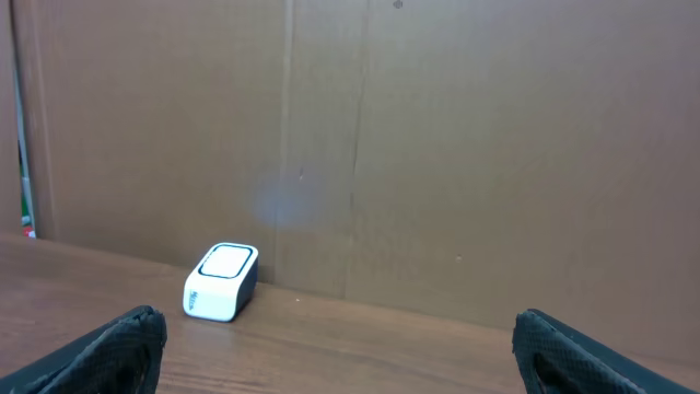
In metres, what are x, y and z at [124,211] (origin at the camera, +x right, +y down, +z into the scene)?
(-0.510, 0.037, 0.807)

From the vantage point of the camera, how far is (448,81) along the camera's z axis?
557mm

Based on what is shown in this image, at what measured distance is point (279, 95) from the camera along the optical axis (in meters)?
0.643

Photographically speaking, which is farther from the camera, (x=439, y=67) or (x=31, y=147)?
(x=31, y=147)

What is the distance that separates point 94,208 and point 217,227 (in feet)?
1.151

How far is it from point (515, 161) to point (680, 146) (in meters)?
0.210

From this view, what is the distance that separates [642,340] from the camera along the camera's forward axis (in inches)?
21.25

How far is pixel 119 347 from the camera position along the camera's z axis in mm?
76

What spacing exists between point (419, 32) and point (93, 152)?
0.756m

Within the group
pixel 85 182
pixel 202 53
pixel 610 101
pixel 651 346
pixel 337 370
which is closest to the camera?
pixel 337 370

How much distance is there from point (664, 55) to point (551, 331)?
0.594 meters

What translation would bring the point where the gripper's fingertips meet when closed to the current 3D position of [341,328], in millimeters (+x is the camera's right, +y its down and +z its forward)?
(-8, 176, 467)

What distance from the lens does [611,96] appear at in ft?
1.641

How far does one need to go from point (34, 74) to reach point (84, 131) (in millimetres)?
186

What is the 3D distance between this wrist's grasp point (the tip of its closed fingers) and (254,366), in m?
0.431

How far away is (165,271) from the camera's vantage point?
727mm

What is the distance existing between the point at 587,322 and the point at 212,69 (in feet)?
2.577

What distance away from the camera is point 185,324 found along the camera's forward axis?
0.543 metres

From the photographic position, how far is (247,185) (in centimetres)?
69.3

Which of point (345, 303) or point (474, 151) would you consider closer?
point (474, 151)

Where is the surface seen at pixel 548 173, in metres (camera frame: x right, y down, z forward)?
(0.308, -0.034, 0.540)

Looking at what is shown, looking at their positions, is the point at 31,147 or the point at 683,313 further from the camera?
the point at 31,147

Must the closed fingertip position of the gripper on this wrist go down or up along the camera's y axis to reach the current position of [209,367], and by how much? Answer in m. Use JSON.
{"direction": "down", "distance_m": 0.185}

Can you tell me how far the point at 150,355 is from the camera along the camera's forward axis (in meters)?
0.088

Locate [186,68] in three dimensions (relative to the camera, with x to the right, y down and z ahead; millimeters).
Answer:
(-315, -249, 692)

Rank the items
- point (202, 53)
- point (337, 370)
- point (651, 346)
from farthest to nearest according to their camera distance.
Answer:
point (202, 53) → point (651, 346) → point (337, 370)

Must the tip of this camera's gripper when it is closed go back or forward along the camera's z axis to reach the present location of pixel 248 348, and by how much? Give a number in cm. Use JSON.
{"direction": "forward", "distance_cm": 40.4}
